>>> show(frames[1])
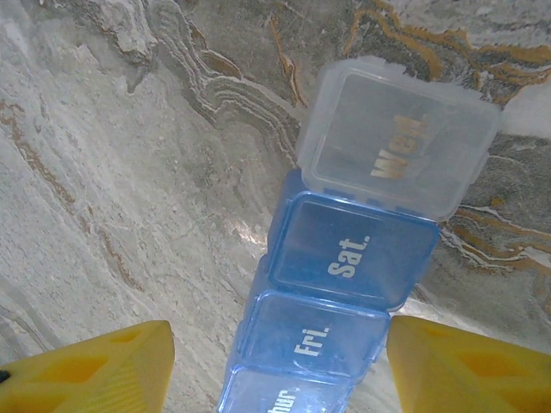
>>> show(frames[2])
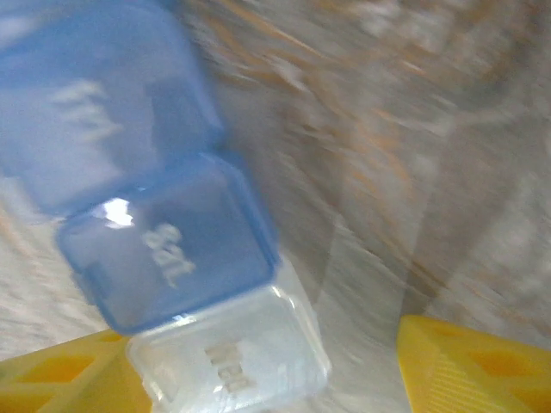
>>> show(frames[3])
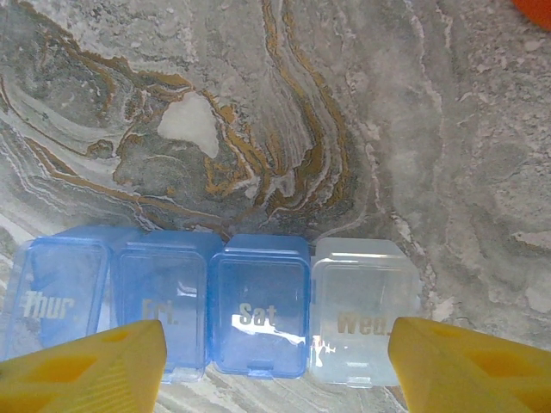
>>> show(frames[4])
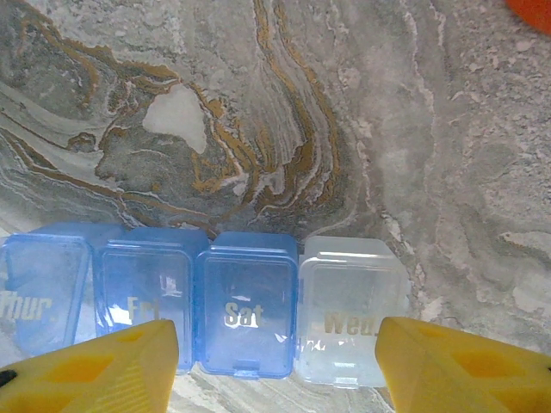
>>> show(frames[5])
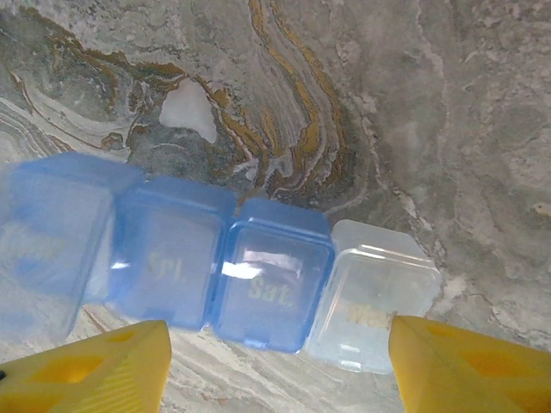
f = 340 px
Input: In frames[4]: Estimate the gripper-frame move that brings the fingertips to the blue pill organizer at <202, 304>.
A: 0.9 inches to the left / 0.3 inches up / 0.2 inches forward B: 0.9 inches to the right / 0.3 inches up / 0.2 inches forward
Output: A
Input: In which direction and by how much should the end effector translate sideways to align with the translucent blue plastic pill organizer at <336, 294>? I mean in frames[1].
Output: 0.6 inches to the right
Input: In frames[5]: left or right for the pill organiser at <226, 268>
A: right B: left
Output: B
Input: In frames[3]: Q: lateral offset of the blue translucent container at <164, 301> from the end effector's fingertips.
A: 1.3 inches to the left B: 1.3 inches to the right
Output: A
